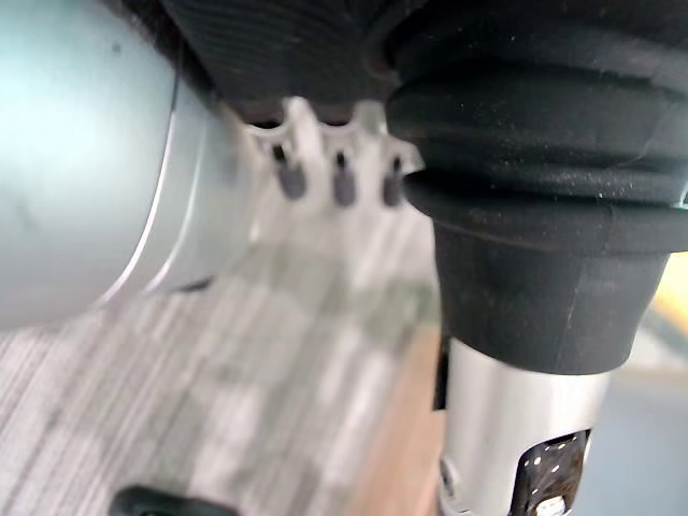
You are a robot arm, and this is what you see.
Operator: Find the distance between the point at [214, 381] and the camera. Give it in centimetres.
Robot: 49.5
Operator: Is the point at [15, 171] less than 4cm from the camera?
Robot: no
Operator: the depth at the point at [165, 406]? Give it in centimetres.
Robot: 46.7
